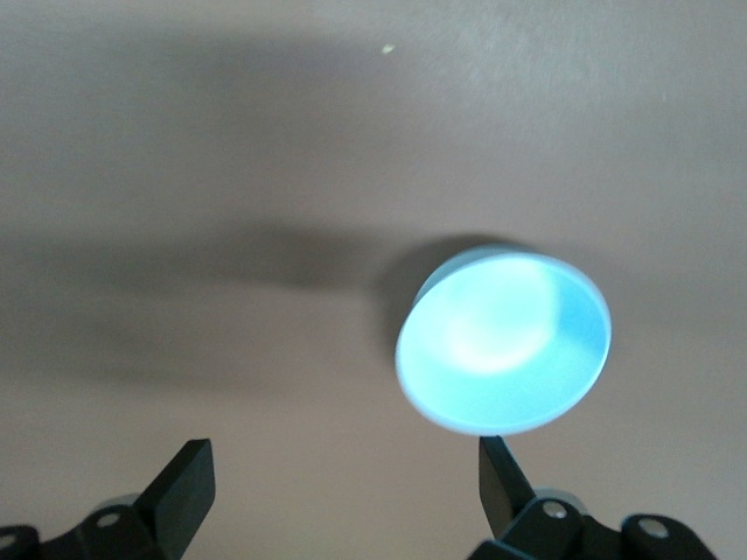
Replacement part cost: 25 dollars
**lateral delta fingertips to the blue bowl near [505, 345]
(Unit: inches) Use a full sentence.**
The lateral move that lines the hand up with the blue bowl near [505, 345] is 4 inches right.

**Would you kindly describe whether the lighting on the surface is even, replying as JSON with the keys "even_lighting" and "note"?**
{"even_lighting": false, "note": "Soft, dark shadows spread across the left side of the surface."}

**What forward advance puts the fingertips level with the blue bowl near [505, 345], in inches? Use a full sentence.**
Along the tool axis, the blue bowl near [505, 345] sits beyond the tool tip by 5 inches.

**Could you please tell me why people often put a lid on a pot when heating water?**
A lid keeps heat and steam in, so the water boils sooner.

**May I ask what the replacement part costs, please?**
25 dollars

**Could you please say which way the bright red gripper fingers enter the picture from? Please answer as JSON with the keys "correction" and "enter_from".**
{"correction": "The gripper fingers are black, not bright red.", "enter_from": "bottom edge"}

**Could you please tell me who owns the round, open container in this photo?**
I'm sorry, but the photo doesn't show who owns it.

